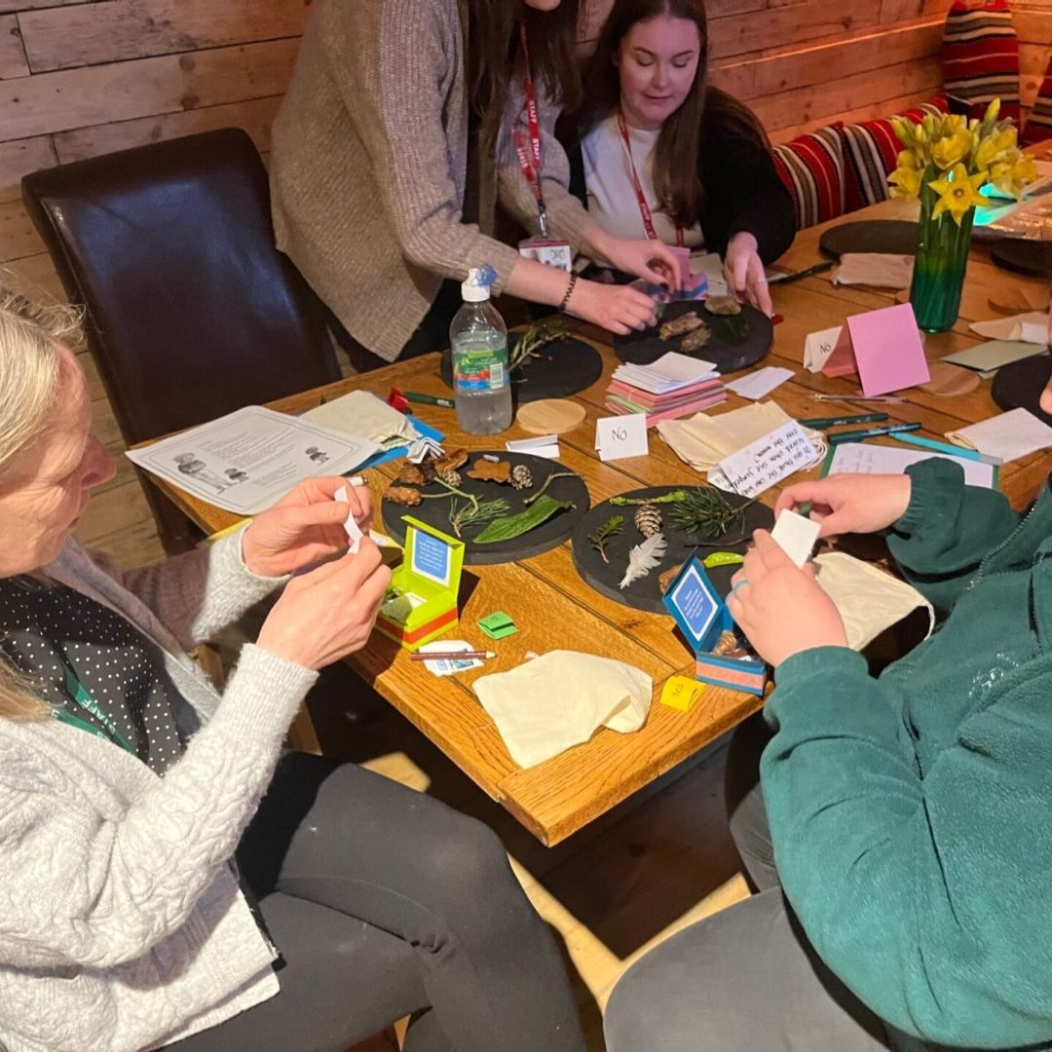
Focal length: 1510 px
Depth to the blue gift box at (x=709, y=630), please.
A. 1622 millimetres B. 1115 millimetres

A

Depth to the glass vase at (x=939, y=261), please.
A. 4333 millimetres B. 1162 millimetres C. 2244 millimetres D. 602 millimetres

C

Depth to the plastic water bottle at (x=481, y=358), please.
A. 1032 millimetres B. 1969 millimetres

B

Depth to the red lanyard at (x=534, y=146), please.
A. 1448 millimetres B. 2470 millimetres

B

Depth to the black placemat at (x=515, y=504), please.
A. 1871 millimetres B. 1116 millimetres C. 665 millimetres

A

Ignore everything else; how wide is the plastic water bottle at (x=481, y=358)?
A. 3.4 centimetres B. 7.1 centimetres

B

